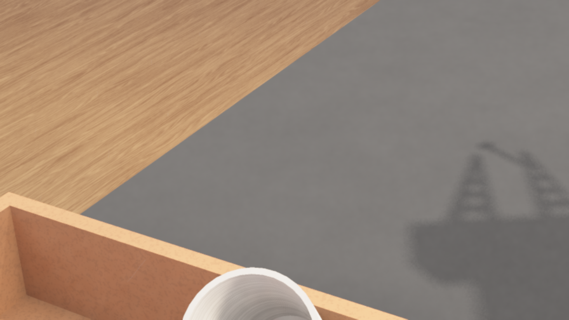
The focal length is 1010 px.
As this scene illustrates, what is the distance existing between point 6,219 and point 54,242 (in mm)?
36

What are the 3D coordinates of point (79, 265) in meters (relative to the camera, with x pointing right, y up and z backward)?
(-0.131, -0.067, -0.642)

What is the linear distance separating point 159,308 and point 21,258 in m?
0.112

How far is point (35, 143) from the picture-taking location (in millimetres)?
2766

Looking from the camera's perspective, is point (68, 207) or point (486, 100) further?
point (68, 207)

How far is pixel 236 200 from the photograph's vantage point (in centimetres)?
79.0

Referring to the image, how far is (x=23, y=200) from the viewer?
0.654 m

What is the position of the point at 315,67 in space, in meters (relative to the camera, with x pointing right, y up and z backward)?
(0.031, 0.092, -1.002)

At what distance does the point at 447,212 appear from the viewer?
2.521ft

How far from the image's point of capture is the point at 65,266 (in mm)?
649

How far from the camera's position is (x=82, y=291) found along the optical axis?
2.139ft

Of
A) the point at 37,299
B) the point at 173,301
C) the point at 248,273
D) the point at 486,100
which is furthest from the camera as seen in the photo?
the point at 486,100

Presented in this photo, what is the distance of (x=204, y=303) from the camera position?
0.489m

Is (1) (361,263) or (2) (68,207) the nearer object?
(1) (361,263)

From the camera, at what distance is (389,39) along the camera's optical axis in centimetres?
106.1

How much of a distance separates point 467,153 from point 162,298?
33.8 cm

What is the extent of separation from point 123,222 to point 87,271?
12.8 cm

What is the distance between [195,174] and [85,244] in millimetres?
207

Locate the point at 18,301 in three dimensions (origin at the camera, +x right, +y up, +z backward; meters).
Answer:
(-0.180, -0.095, -0.679)

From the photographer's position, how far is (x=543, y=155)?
2.757ft

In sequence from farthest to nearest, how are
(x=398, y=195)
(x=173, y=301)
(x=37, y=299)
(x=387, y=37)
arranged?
1. (x=387, y=37)
2. (x=398, y=195)
3. (x=37, y=299)
4. (x=173, y=301)

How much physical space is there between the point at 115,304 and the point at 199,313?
0.166 metres
